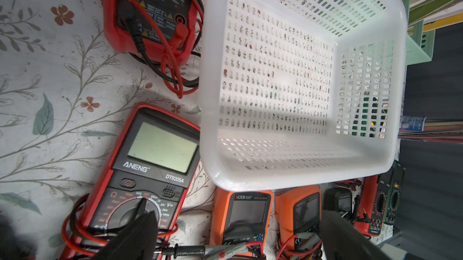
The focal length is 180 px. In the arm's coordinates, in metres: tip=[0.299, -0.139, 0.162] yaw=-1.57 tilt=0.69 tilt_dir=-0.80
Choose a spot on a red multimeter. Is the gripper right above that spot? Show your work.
Red multimeter: pixel (154, 161)
Where the gripper would land: (183, 169)
Gap right in the image: about -0.029 m
Gap up in the image: about 0.011 m
Image right, in the arm's axes = (cos(yaw), sin(yaw)) = (cos(-1.57), sin(-1.57)) = (0.001, -1.000)
Image up, in the arm's axes = (-sin(yaw), cos(yaw)) = (1.000, 0.001)
Move = gap right * image right + gap up * image up = -0.029 * (0.001, -1.000) + 0.011 * (1.000, 0.001) = (0.011, 0.029) m
Target = tip + move = (0.299, -0.139) + (0.011, 0.029) = (0.310, -0.110) m
Length of the move = sqrt(0.011^2 + 0.029^2) = 0.031 m
Lined up (within 0.02 m)? 0.031 >= 0.02, so no
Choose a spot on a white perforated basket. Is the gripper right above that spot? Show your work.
White perforated basket: pixel (206, 80)
Where the gripper would land: (183, 169)
Gap right in the image: about -0.001 m
Gap up in the image: about 0.078 m
Image right, in the arm's axes = (cos(yaw), sin(yaw)) = (cos(-1.57), sin(-1.57)) = (0.001, -1.000)
Image up, in the arm's axes = (-sin(yaw), cos(yaw)) = (1.000, 0.001)
Move = gap right * image right + gap up * image up = -0.001 * (0.001, -1.000) + 0.078 * (1.000, 0.001) = (0.078, 0.001) m
Target = tip + move = (0.299, -0.139) + (0.078, 0.001) = (0.377, -0.138) m
Length of the move = sqrt(0.078^2 + 0.001^2) = 0.078 m
Lined up (within 0.02 m)? 0.078 >= 0.02, so no
